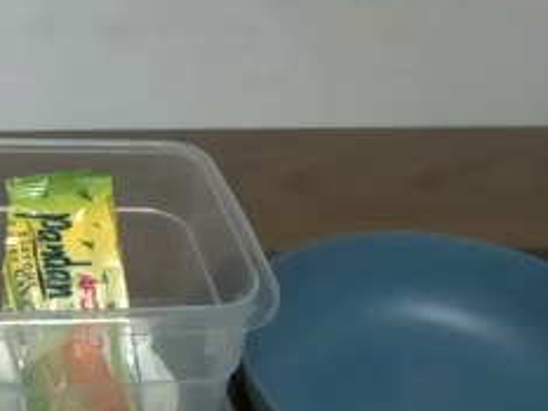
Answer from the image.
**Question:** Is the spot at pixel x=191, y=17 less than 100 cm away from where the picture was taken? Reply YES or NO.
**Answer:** YES

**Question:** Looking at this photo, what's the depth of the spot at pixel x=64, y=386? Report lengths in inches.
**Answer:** I'd estimate 9.5 in.

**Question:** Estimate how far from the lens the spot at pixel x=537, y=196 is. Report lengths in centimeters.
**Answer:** That's 62.3 cm.

